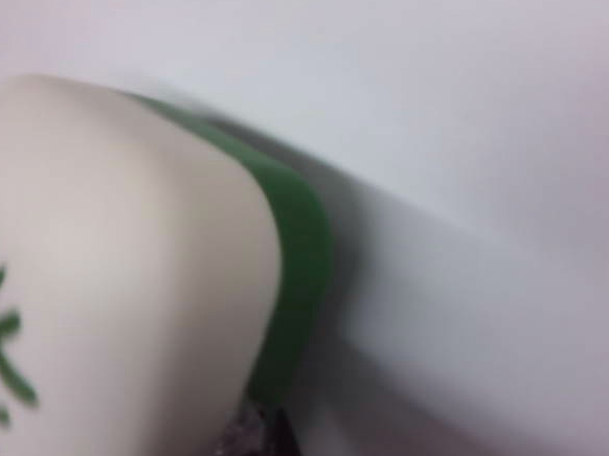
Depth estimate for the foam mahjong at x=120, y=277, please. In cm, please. The camera is 8.0 cm from the foam mahjong at x=120, y=277.
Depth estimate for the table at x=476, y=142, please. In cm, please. The camera is 10.6 cm from the table at x=476, y=142.
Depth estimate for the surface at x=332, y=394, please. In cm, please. The camera is 12.9 cm from the surface at x=332, y=394.
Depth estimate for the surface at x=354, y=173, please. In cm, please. The camera is 12.2 cm from the surface at x=354, y=173.
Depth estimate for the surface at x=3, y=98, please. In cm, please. The camera is 10.4 cm from the surface at x=3, y=98.
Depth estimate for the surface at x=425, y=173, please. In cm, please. The camera is 11.3 cm from the surface at x=425, y=173.
